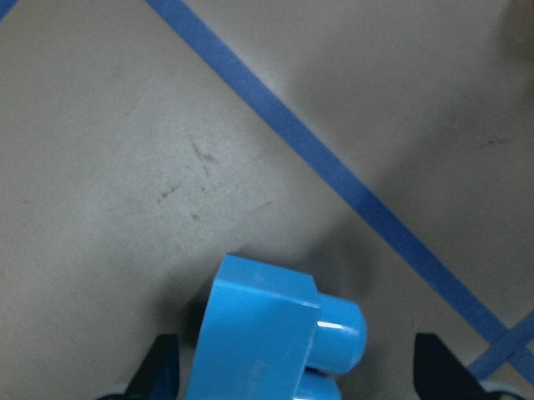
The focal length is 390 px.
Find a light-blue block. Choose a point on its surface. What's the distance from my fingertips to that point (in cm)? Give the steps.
Where the fingertips would meet: at (299, 340), depth: about 16.0 cm
Light-blue block: at (269, 327), depth: about 13.1 cm
Ahead = object depth - fingertip depth = 13.1 - 16.0 = -2.9 cm
Right of the fingertips: about -1.2 cm
Down from the fingertips: about -1.5 cm
Distance = sqrt(ahead^2 + right^2 + down^2) = sqrt((-2.9)^2 + (-1.2)^2 + (-1.5)^2) = 3.5 cm
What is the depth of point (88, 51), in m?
0.147
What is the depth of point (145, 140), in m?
0.152
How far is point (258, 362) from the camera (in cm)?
13.3
